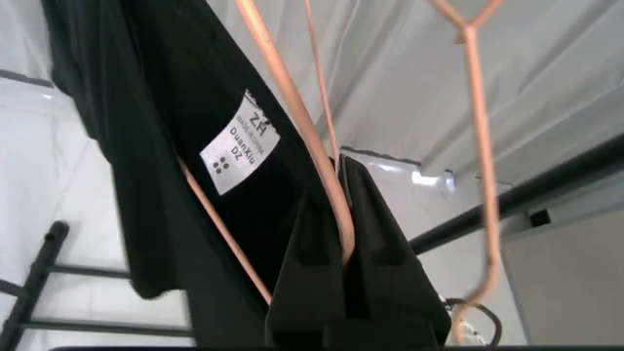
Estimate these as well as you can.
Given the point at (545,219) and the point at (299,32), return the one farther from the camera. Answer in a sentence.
Seen from the camera, of the point at (545,219) and the point at (299,32) the further one is the point at (545,219).
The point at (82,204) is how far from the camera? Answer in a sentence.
From the lens, the point at (82,204) is about 0.991 m away.
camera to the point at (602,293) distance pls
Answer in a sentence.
Measured from the camera, the point at (602,293) is 1.073 m away.
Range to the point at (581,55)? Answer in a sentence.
The depth at the point at (581,55) is 0.911 m.
